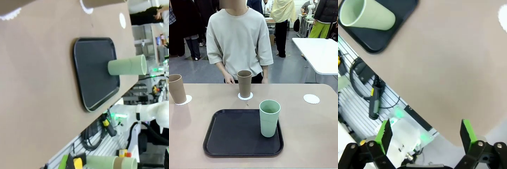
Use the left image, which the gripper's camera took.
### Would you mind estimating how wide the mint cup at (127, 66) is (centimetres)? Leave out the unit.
7.1

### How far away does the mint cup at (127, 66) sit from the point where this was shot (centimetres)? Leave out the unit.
69.9

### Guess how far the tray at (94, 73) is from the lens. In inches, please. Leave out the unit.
25.4

